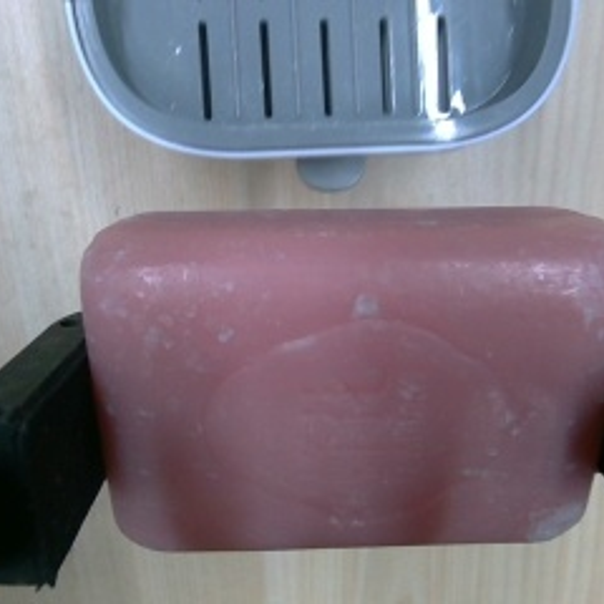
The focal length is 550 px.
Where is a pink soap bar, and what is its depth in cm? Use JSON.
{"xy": [353, 358], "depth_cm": 7.4}
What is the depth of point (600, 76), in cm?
19.6
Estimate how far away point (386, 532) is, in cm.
8.4
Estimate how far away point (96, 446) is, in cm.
8.2
